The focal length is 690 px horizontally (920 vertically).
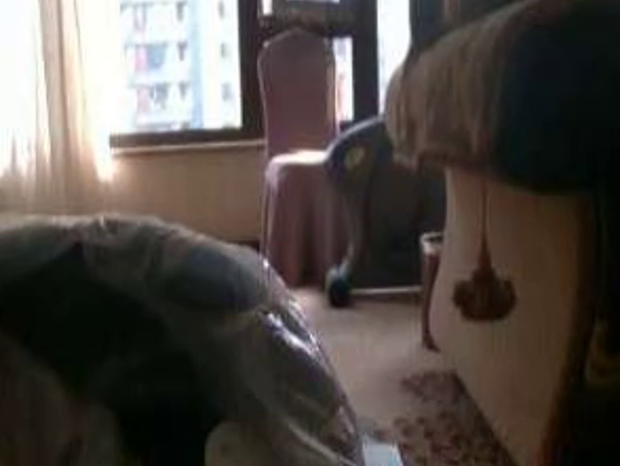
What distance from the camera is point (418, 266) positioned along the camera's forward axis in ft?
9.071

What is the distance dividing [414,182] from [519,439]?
1596mm

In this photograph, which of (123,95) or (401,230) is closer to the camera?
(401,230)

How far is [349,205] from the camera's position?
8.985ft

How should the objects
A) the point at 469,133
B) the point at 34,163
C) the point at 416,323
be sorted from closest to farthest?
the point at 469,133
the point at 416,323
the point at 34,163

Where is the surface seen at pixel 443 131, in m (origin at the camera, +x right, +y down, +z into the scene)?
(0.209, -0.119, 1.083)

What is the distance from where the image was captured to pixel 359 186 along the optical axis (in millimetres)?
2729

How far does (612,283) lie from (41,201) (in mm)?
2881

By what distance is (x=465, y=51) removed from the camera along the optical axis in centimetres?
106.4

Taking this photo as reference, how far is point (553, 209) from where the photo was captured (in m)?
1.074

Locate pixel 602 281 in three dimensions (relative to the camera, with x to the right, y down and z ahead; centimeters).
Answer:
(42.5, 5.3, 100.7)

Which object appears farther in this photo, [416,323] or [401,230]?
[401,230]

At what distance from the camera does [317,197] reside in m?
3.023

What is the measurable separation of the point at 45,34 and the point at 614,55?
9.883ft

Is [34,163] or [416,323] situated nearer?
[416,323]

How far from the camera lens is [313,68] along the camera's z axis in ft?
11.392

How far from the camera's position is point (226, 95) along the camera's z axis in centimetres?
365.6

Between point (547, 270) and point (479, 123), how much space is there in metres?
0.234

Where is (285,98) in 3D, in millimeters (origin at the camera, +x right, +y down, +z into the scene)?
(-124, -507, 3445)

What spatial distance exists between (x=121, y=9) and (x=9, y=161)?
826mm

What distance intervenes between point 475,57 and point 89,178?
9.010 ft

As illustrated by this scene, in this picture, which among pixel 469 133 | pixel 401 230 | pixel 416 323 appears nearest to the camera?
pixel 469 133

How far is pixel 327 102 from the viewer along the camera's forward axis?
3.492 m
